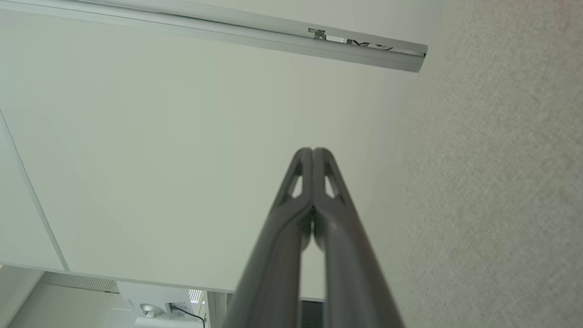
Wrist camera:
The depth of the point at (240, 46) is six hundred eighty-seven millimetres.
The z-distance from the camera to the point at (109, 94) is seven hundred eighty-seven millimetres.
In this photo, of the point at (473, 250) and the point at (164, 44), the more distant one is the point at (164, 44).
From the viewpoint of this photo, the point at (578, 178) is one hundred forty-five millimetres away.
